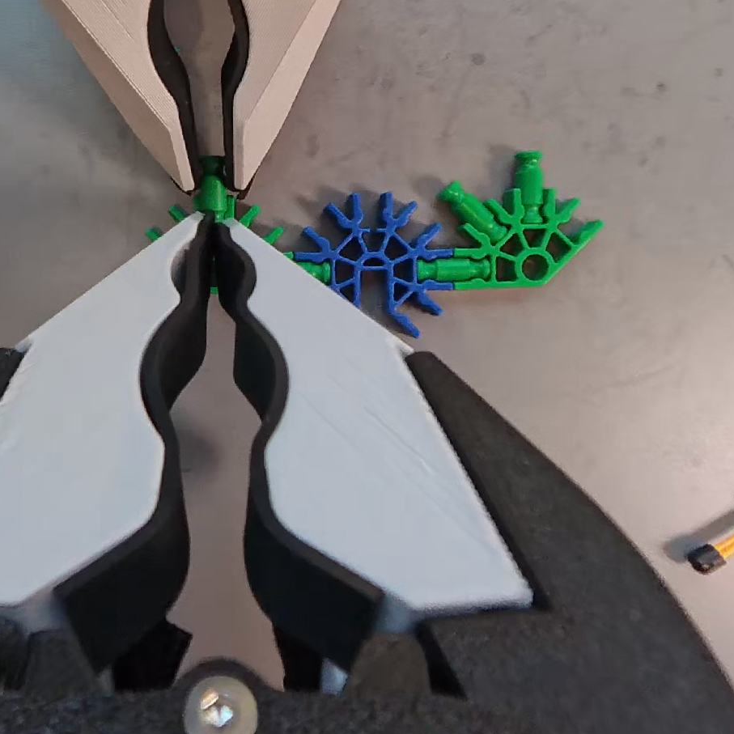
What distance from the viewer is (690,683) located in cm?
6.9

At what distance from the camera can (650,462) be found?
18.5 centimetres

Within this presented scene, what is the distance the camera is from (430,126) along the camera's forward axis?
163mm

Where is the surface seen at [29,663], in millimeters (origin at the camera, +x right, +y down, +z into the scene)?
(-31, 27, 56)

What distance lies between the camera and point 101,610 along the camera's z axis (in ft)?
0.218

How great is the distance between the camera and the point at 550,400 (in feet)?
0.584

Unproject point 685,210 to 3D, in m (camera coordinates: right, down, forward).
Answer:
(0.074, -0.040, 0.179)

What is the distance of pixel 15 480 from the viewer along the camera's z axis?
2.77 inches

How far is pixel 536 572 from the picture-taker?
0.075 metres

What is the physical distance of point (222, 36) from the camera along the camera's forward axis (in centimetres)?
14.9

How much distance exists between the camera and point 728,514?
0.626ft
